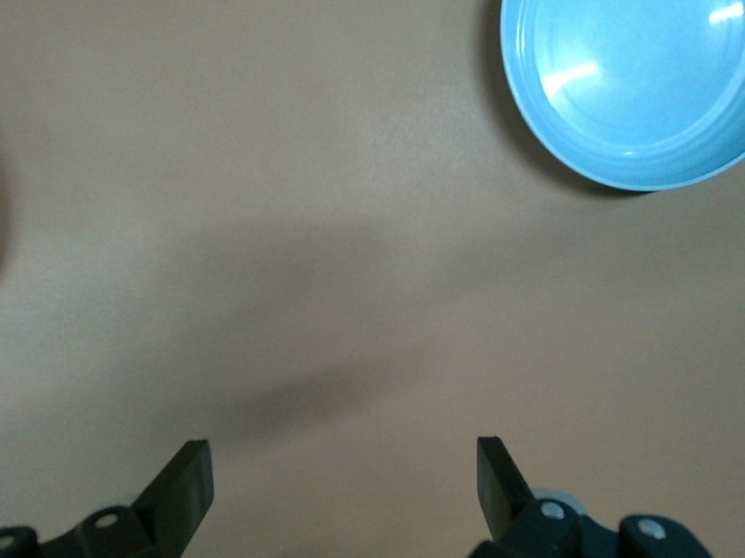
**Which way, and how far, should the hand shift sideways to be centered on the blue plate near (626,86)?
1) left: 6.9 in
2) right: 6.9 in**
2)

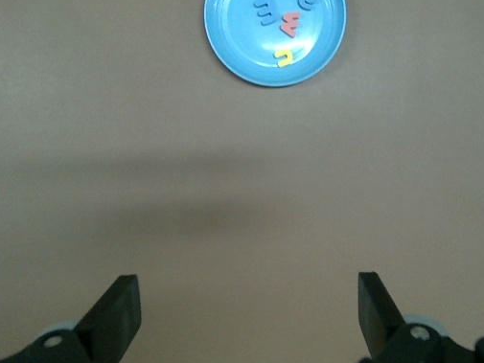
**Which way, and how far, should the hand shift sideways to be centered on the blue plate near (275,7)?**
right: 0.6 in

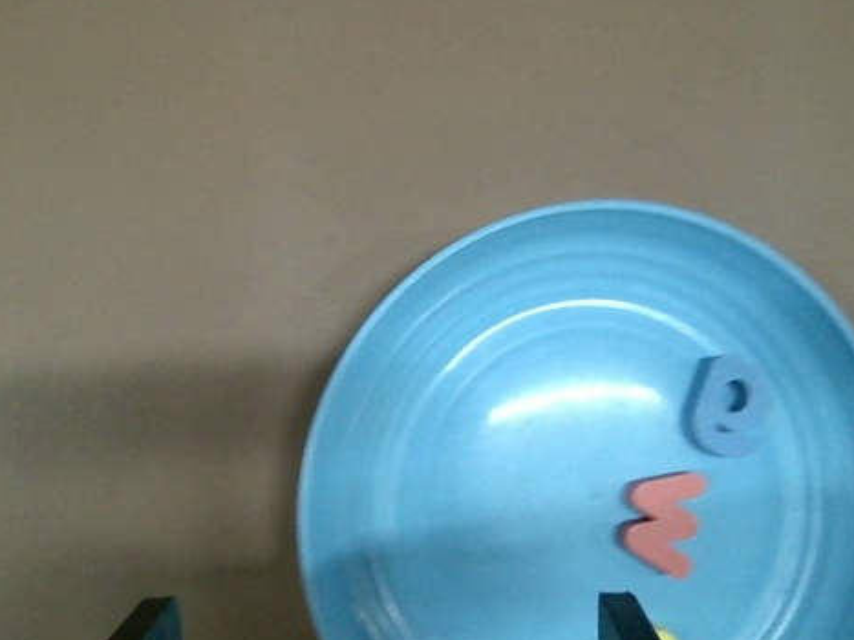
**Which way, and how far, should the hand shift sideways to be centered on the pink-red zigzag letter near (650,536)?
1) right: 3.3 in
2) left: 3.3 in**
1)

